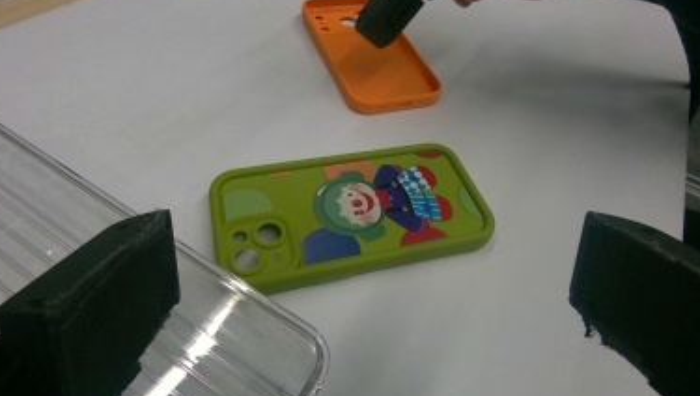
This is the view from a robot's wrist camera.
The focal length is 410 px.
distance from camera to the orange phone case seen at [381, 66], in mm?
Looks like 333 mm.
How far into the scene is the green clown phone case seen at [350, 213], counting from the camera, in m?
0.222 m.
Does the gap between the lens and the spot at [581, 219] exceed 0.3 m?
Nope.
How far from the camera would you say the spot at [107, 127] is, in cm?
I'd say 25.8 cm.
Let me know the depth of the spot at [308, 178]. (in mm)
It's 234 mm away.
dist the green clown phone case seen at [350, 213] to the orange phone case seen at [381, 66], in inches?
About 6.4 in, straight-line.
